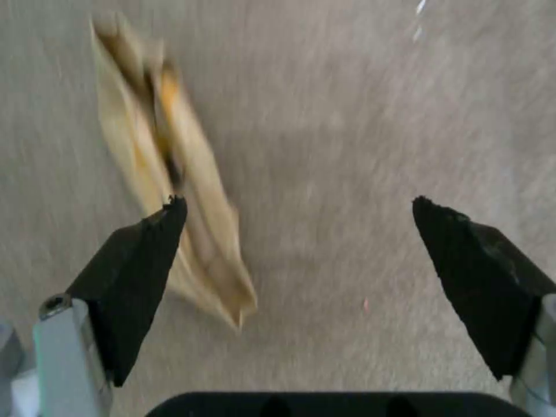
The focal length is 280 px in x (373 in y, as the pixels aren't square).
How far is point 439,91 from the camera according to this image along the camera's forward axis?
1.124ft

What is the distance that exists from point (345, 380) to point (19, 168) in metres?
0.326

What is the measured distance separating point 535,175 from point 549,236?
65 millimetres

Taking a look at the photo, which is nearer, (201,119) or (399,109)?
(201,119)

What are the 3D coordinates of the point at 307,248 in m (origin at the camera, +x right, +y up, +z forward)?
(0.029, -0.030, 0.288)

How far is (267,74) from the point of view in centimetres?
28.4

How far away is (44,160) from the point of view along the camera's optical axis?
8.98 inches

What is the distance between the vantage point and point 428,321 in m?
0.323

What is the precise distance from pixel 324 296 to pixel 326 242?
0.042m

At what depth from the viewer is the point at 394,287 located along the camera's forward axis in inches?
12.34

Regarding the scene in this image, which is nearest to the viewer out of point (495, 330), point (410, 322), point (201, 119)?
point (495, 330)

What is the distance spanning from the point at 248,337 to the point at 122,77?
0.195 meters

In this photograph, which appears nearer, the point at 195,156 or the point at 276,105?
the point at 195,156

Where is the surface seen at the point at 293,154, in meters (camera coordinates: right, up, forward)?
(0.015, 0.042, 0.289)

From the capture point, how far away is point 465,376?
33.3 centimetres

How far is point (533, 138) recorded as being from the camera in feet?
1.256

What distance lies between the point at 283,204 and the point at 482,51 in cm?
31.3

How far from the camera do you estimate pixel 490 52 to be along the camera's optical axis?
1.210 ft

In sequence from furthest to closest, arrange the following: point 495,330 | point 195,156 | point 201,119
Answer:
point 201,119, point 195,156, point 495,330

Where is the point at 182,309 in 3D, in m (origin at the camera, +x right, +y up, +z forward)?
(-0.086, -0.068, 0.253)

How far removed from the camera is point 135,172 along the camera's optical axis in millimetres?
227

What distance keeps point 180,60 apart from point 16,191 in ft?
0.508

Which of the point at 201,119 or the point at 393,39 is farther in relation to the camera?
the point at 393,39
